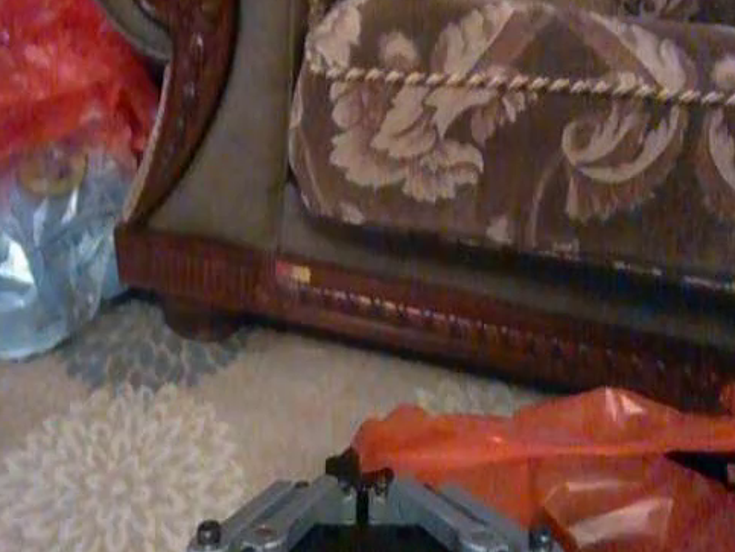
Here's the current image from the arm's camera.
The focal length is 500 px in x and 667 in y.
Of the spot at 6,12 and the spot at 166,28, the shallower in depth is the spot at 166,28.
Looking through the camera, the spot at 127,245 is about 0.789 m away.
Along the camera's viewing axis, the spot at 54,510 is 0.597 m out.
